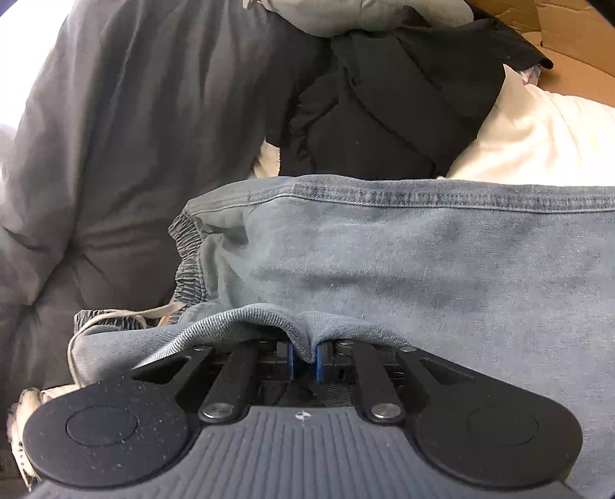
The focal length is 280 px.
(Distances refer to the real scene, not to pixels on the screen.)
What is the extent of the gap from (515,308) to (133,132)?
1.431ft

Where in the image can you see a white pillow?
[539, 142]

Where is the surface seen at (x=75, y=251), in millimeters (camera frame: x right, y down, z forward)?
(-350, -16, 332)

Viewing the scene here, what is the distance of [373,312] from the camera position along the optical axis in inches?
7.11

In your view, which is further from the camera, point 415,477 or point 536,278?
point 536,278

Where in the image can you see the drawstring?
(157, 313)

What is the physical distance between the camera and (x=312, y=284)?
19.6 cm

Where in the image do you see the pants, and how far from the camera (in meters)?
[423, 261], 0.177 meters

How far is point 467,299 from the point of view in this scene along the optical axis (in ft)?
0.548

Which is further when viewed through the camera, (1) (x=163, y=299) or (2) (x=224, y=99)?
(1) (x=163, y=299)

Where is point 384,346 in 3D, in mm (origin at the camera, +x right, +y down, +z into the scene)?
(28, 30, 95)

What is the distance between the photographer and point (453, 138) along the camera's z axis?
0.200 m

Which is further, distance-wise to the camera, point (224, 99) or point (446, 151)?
point (224, 99)

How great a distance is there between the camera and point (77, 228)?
31.8 centimetres

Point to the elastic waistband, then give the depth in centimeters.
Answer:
(188, 261), 34.3 centimeters

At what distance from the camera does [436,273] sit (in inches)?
6.84

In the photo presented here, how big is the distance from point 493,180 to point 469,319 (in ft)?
0.382

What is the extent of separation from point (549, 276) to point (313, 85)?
0.289 meters

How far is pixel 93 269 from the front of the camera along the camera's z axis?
0.345m

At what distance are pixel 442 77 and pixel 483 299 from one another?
0.185m

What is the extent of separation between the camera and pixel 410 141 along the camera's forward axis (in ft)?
0.701
